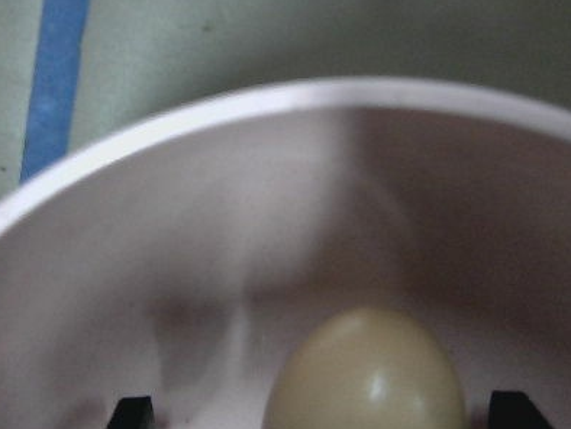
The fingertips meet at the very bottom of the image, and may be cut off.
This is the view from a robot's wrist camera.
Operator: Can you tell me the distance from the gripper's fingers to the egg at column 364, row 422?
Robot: Roughly 34 mm.
